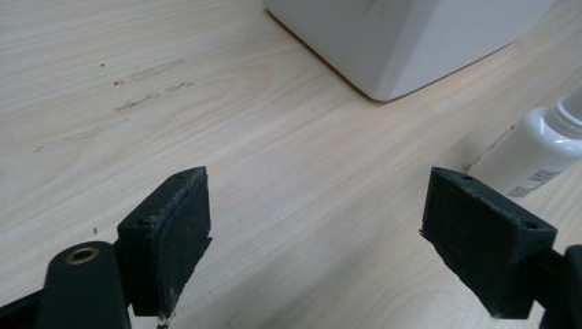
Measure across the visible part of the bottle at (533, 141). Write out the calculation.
Actual size ~ 3.1 cm
Opposite edges: (519, 121), (557, 175)
Apparent size = sqrt((557 - 519)**2 + (175 - 121)**2) = 66 px
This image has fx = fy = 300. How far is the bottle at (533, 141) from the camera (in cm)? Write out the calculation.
Depth = focal length * actual size / apparent size = 300 * 3.1 / 66 = 14.1 cm
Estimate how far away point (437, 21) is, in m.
0.156
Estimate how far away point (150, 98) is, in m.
0.193
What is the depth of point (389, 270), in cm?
14.3
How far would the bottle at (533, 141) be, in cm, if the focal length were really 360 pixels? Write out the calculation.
Depth = focal length * actual size / apparent size = 360 * 3.1 / 66 = 16.9 cm
